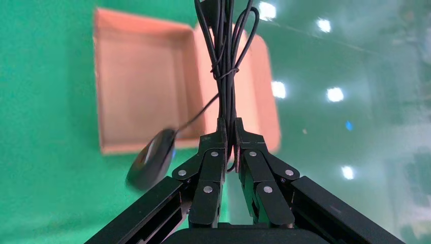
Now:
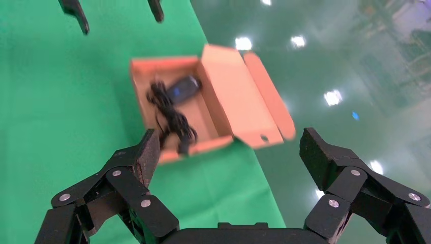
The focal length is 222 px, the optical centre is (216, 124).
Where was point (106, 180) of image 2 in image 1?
on the gripper
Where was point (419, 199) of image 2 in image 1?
on the gripper
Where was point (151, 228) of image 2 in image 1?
on the gripper
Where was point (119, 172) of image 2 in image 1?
on the gripper
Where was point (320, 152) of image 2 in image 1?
on the gripper
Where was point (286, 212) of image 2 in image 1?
hidden
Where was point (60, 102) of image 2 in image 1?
out of view
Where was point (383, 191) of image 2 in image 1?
on the gripper
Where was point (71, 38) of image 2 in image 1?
out of view
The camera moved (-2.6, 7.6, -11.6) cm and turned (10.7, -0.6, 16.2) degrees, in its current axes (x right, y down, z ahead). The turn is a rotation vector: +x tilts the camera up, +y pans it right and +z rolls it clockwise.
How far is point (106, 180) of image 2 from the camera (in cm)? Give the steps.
Match in image 1: it moves with the camera, so can't triangulate
Depth by eye: about 9.8 cm
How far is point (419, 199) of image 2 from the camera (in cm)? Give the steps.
Match in image 1: it moves with the camera, so can't triangulate
Depth by eye: about 8.6 cm
